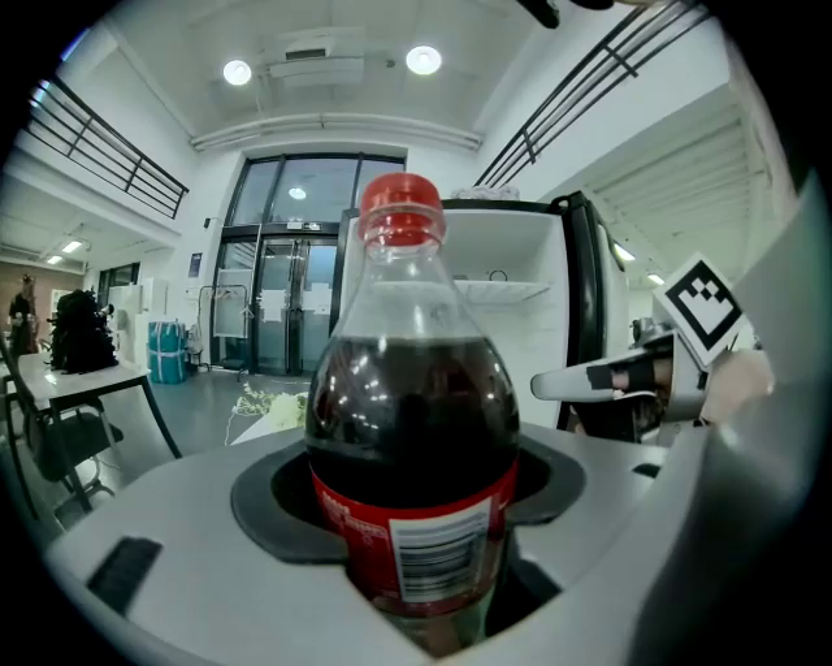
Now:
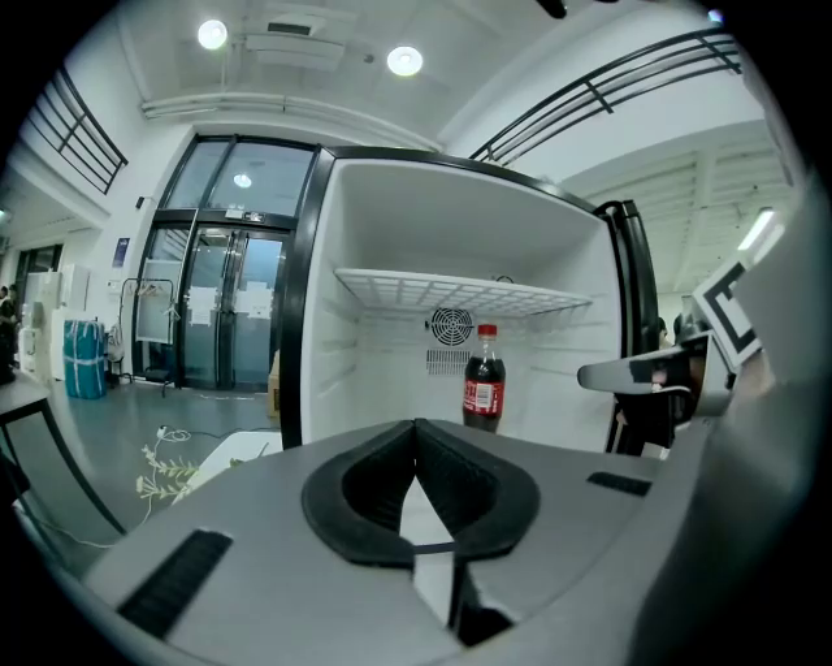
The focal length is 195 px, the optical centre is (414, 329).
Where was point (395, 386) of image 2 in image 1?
hidden
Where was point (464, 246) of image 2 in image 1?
[452, 252]
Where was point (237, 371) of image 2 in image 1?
[305, 360]
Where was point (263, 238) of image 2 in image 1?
[322, 244]
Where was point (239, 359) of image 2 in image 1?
[307, 350]
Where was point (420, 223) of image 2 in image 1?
hidden
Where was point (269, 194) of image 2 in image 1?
[324, 202]
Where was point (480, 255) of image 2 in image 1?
[468, 257]
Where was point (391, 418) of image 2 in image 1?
hidden
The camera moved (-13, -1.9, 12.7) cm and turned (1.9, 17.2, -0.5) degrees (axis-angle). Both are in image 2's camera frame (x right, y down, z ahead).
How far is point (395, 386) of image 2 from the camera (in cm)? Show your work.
Same point in image 1: hidden, so can't triangulate
Depth by eye: about 36.3 cm
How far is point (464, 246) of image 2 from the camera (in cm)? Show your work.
Same point in image 1: (452, 252)
Lens distortion: small
Without the rotation = (452, 252) rotated by (-1.9, -17.2, 0.5) degrees = (393, 260)
Parallax in x = 393 - 464 = -71 px
Pixels from centre = 393 - 414 = -21 px
Depth = (focal length * move right - pixels from centre * move ahead) / parallax = (195 * (-13) - (-21) * 12.7) / (-71) = (-2535 - (-266.7)) / (-71) = -2268.3 / (-71) = 31.9 cm
